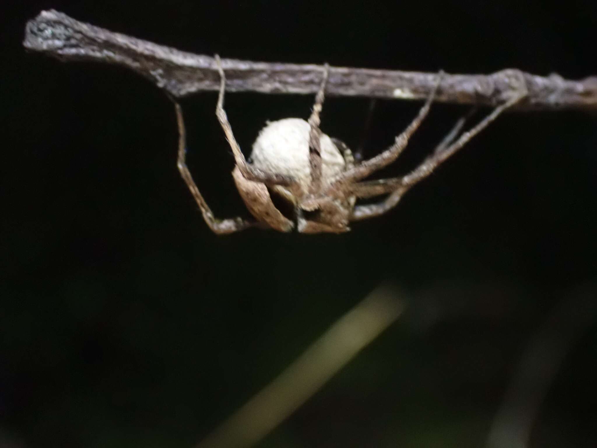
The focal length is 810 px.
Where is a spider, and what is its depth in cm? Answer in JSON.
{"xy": [317, 169], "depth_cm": 11.3}
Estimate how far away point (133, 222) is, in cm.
15.2
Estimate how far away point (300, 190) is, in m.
0.116
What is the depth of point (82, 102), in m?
0.136
